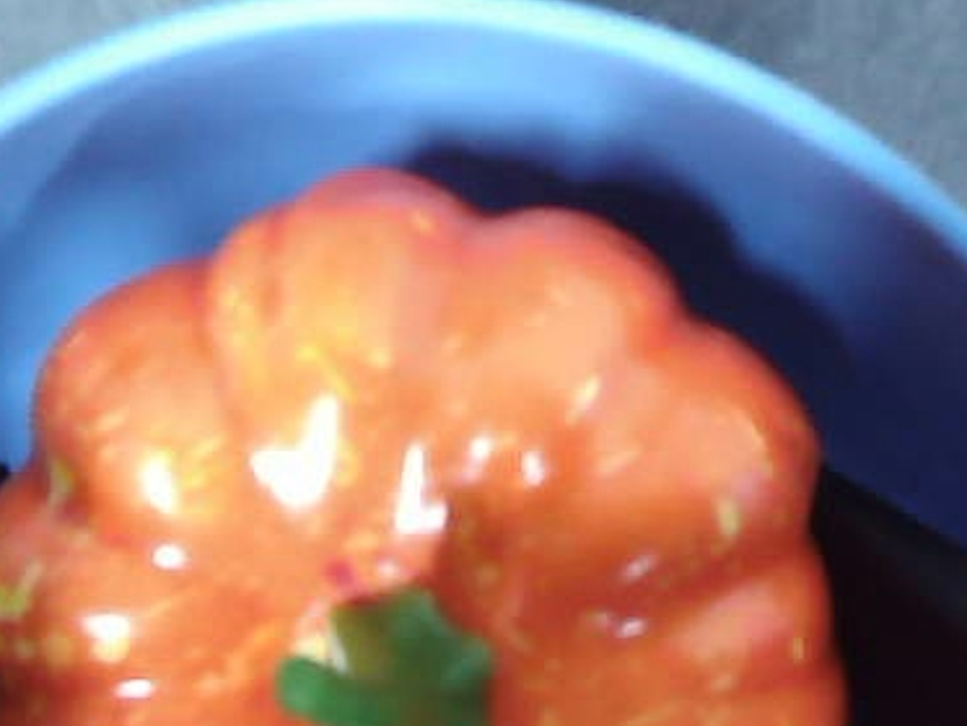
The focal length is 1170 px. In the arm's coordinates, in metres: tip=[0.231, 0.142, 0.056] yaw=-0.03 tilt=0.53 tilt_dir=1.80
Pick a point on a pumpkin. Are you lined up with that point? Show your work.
Pumpkin: at (403, 509)
Spot straight below the gripper: (408, 500)
Gap right in the image ≈ 0.004 m
Gap up in the image ≈ 0.002 m
Image right, in the arm's axes = (cos(yaw), sin(yaw)) = (cos(-0.03), sin(-0.03)) = (1.000, -0.030)
Image up, in the arm's axes = (-sin(yaw), cos(yaw)) = (0.030, 1.000)
Move = gap right × image right + gap up × image up = 0.004 × (1.000, -0.030) + 0.002 × (0.030, 1.000) = (0.004, 0.002) m
Goal = tip + move = (0.231, 0.142) + (0.004, 0.002) = (0.235, 0.144) m
Length of the move = √(0.004² + 0.002²) = 0.004 m
Lined up (within 0.02 m)? 0.004 < 0.02, so yes
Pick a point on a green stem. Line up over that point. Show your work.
Green stem: at (392, 675)
Spot straight below the gripper: (408, 500)
Gap right in the image ≈ 0.003 m
Gap up in the image ≈ -0.010 m
Image right, in the arm's axes = (cos(yaw), sin(yaw)) = (cos(-0.03), sin(-0.03)) = (1.000, -0.030)
Image up, in the arm's axes = (-sin(yaw), cos(yaw)) = (0.030, 1.000)
Move = gap right × image right + gap up × image up = 0.003 × (1.000, -0.030) + (-0.010) × (0.030, 1.000) = (0.003, -0.010) m
Goal = tip + move = (0.231, 0.142) + (0.003, -0.010) = (0.234, 0.132) m
Length of the move = √(0.003² + (-0.010)²) = 0.010 m
Lined up already (within 0.02 m)? 0.010 < 0.02, so yes
